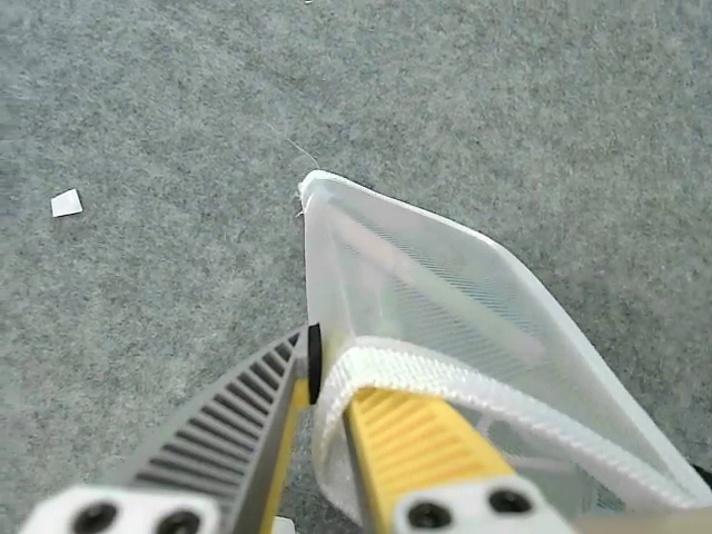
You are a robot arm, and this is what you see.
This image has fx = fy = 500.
**What's the camera depth reading for the point at (247, 478)?**
The point at (247, 478) sits about 3.2 inches away.

**Please tell me the depth of the small white paper scrap at (67, 201) as seen from the camera.**
10.8 inches.

**Camera distance of the point at (672, 426)?**
Approximately 12.5 inches.

**Say the depth of the point at (609, 30).**
13.3 inches.

**What's the distance from my viewpoint to the point at (229, 18)?**
The camera is 11.7 inches from the point at (229, 18).

**Looking at this photo, what's the depth of the point at (260, 189)?**
Around 11.4 inches.

**What distance is there between the point at (260, 189) and the small white paper scrap at (67, 201)?**
~4.1 inches

**Where along the depth axis is the point at (682, 339), counting from the camera?**
Estimated at 12.8 inches.

